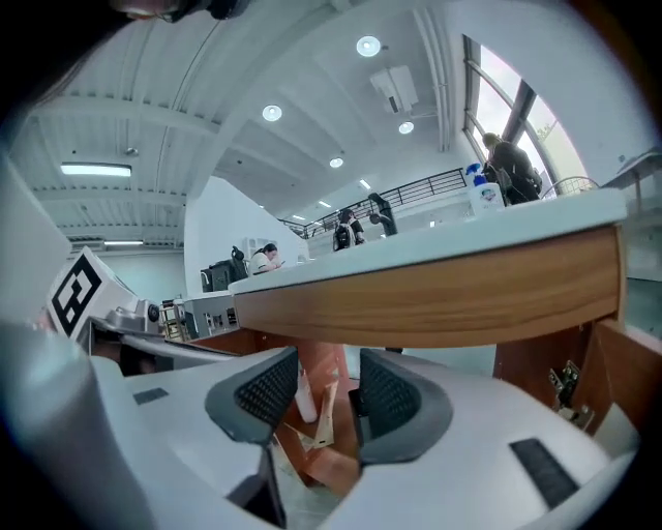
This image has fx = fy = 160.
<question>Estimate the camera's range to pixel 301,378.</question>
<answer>0.29 m.</answer>
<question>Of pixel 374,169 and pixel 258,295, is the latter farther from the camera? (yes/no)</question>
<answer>No.</answer>
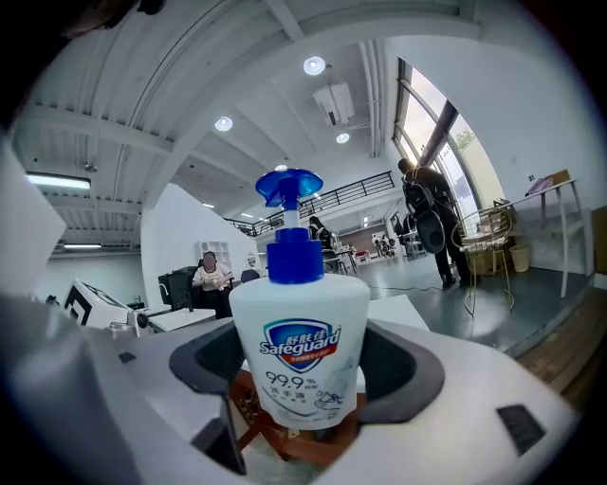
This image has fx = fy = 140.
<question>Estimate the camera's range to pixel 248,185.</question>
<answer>7.26 m.</answer>
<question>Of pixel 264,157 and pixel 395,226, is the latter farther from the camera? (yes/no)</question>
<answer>No.</answer>
